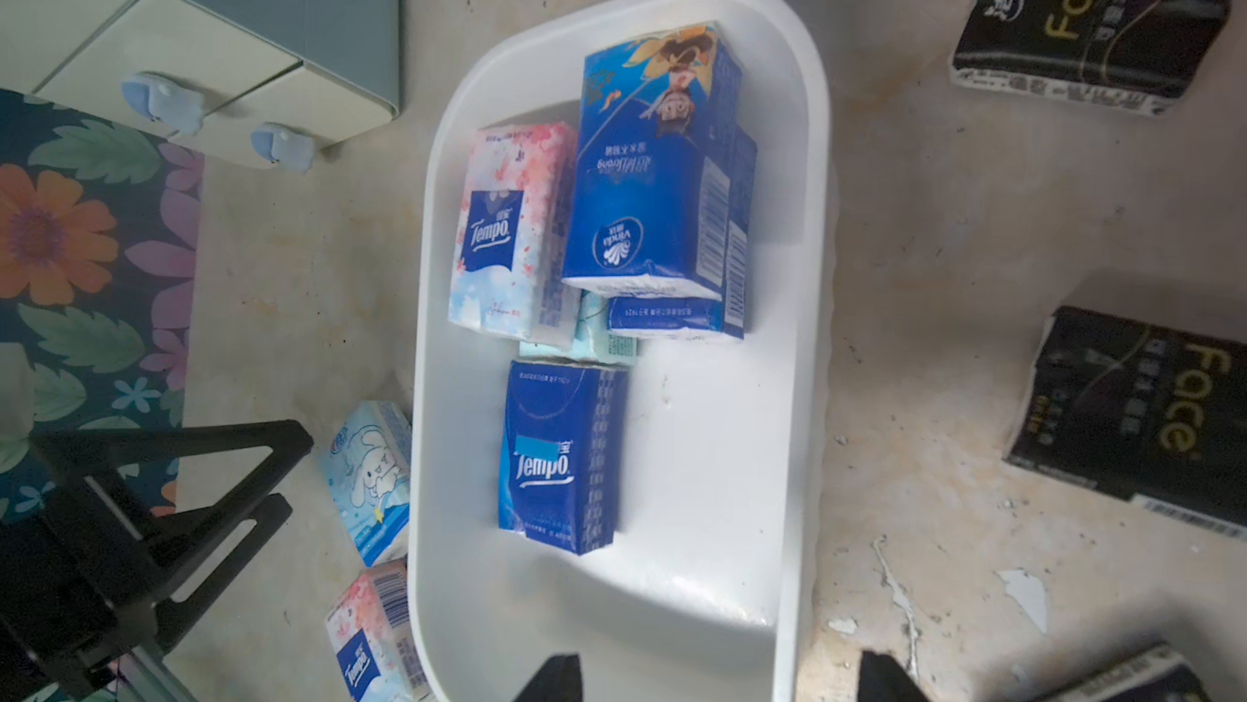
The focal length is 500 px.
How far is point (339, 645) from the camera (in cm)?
28.5
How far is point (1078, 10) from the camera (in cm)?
14.1
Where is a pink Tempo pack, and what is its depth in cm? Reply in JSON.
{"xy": [506, 230], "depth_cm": 18.2}
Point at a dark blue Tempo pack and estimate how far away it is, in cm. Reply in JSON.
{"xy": [561, 457], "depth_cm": 21.1}
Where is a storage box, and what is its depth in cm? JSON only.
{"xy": [701, 502], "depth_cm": 21.6}
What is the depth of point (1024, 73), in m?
0.151
